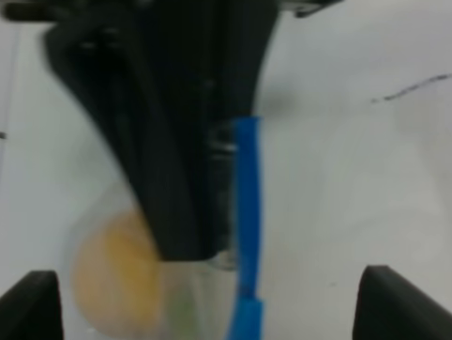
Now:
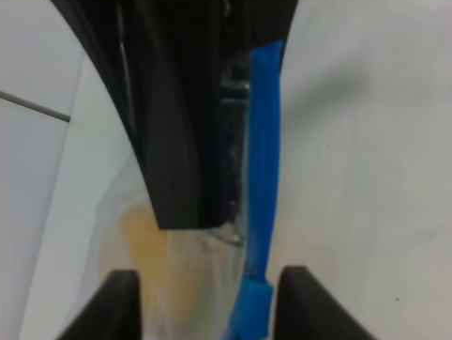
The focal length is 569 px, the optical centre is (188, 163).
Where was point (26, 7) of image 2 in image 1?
out of view
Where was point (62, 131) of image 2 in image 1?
out of view
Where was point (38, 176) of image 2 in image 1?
out of view
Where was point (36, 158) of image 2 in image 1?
out of view
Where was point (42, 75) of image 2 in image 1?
out of view
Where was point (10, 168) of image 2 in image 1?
out of view
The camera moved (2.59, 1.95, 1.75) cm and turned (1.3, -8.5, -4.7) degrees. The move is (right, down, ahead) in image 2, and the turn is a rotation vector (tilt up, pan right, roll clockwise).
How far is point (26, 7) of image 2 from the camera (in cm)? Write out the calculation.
Match in image 1: out of view, so can't triangulate
Estimated depth ≈ 57.9 cm
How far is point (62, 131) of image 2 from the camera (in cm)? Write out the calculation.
Match in image 1: out of view, so can't triangulate
Estimated depth ≈ 59.5 cm
